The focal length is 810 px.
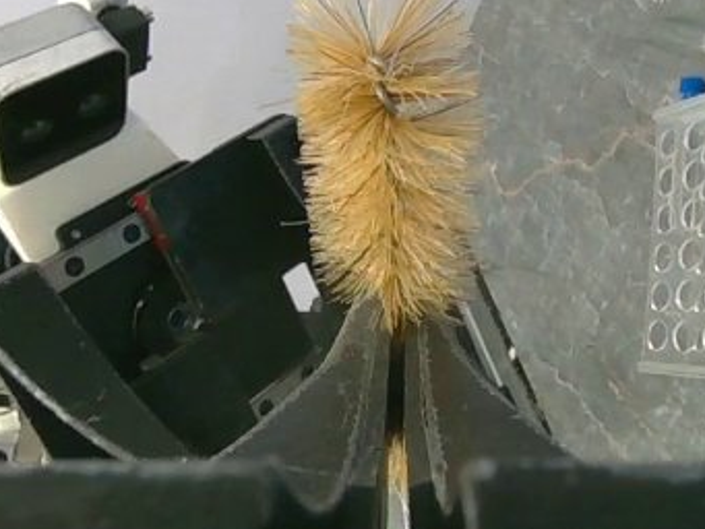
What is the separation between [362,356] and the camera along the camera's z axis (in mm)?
109

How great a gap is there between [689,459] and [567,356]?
12.2cm

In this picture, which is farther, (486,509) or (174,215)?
(174,215)

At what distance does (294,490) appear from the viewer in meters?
0.041

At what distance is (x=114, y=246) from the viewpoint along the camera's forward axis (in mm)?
241

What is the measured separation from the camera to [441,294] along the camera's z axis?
0.409 feet

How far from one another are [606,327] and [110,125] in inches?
12.70

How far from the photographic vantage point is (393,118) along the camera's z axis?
11.4 centimetres

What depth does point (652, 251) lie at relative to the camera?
39.1cm

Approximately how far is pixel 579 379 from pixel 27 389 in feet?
1.149

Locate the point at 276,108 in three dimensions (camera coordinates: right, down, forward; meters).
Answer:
(-0.076, -0.157, 0.809)

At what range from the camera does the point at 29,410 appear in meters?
0.220

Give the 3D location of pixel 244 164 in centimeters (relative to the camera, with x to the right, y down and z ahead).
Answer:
(-3.4, -3.2, 26.0)

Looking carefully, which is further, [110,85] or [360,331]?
[110,85]

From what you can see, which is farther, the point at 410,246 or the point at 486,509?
the point at 410,246

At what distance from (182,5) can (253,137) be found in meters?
0.522

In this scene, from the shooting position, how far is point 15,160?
9.11 inches
